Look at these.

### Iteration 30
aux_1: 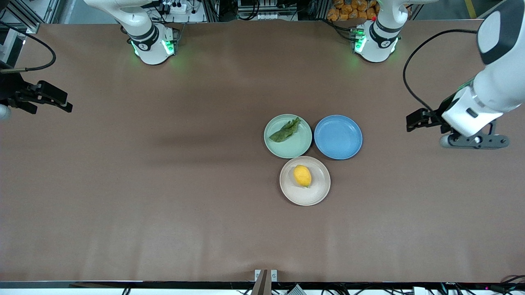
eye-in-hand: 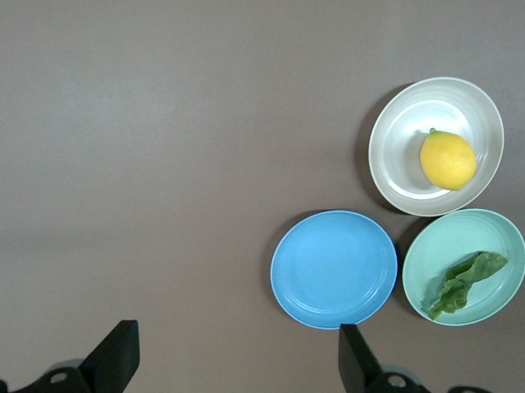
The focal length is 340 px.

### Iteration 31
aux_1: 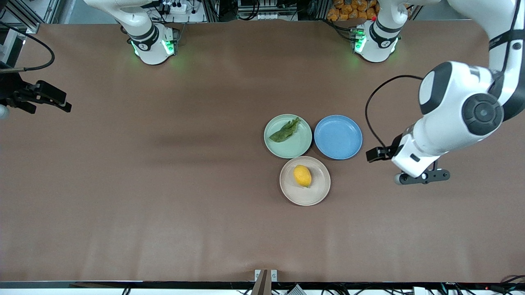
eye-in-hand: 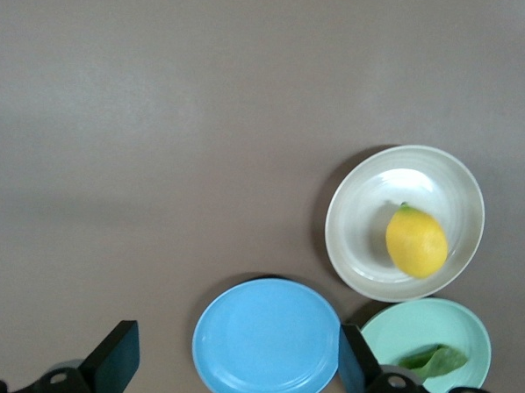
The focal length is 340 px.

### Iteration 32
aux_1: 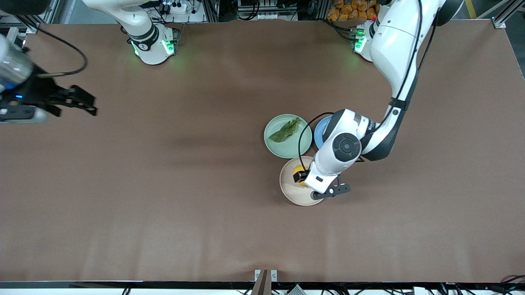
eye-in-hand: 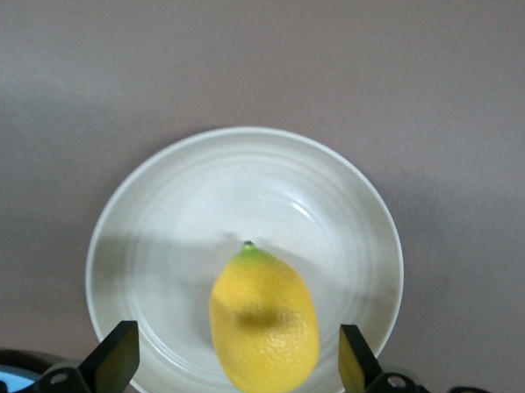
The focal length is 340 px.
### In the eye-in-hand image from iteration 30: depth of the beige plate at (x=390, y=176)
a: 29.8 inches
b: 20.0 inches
b

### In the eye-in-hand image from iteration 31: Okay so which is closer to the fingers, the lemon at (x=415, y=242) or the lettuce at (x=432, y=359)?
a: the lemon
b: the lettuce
a

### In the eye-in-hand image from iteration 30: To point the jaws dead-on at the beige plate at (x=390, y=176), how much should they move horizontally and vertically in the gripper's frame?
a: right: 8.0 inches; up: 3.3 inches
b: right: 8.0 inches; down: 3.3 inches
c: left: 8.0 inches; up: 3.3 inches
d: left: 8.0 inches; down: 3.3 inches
a

